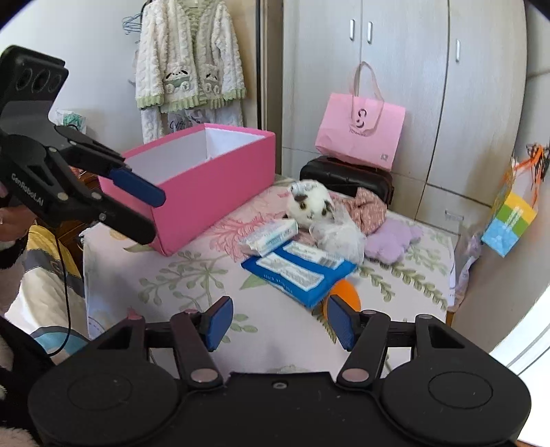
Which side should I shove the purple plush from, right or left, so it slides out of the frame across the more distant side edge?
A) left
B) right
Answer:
B
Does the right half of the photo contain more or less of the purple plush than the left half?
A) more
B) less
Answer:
A
